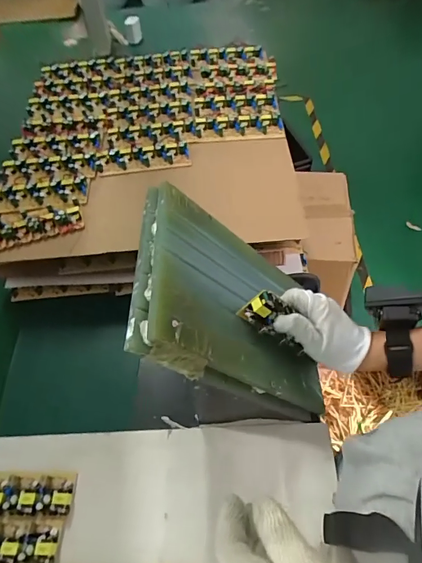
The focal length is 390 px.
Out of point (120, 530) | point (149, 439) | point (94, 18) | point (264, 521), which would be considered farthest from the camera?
point (94, 18)

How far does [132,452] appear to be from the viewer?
1.416 ft

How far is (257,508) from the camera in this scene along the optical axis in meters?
0.28

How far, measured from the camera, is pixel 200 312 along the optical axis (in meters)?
0.34

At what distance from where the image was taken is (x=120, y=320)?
55.0 cm

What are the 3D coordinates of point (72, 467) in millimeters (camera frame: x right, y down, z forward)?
(-152, 204, 424)

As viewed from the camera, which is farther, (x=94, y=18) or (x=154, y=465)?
(x=94, y=18)

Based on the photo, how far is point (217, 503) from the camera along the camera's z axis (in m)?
0.40

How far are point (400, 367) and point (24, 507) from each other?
413 mm

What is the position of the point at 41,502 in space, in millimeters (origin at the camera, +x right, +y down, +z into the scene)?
(-175, 229, 398)

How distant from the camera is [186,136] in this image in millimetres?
638

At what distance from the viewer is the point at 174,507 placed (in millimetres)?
400

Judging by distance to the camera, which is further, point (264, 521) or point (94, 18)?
point (94, 18)

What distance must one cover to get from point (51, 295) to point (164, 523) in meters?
0.34

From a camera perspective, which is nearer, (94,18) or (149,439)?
(149,439)

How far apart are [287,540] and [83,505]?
0.820 ft

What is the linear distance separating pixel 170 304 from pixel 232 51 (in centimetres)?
64.0

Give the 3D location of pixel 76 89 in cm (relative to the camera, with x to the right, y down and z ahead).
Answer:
(-23.7, -33.7, 73.2)

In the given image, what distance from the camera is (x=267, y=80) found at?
2.339 ft

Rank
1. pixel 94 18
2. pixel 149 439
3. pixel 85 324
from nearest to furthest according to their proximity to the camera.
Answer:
pixel 149 439 < pixel 85 324 < pixel 94 18

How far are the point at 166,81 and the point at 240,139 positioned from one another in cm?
20.3

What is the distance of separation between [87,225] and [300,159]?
1.15 m

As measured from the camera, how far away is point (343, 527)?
0.960 ft
